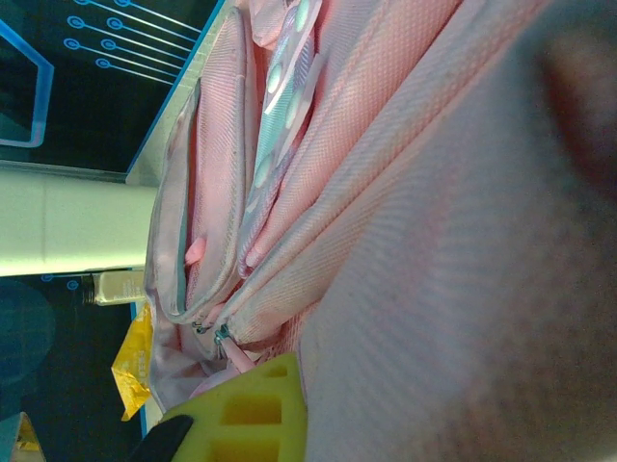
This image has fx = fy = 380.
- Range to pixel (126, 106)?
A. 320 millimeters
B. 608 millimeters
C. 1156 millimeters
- B. 608 millimeters
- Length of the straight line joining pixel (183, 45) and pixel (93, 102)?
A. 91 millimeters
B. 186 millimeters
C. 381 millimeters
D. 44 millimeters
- B. 186 millimeters
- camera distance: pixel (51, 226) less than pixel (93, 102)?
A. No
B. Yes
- B. Yes
